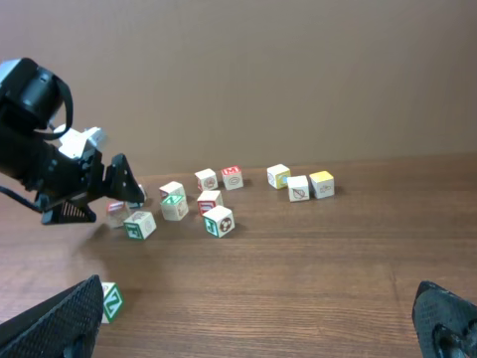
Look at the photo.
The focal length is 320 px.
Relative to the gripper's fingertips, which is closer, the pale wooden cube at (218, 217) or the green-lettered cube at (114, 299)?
the green-lettered cube

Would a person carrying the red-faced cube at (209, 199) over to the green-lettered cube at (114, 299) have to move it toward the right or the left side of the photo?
left

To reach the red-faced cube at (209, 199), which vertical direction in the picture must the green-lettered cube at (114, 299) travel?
up

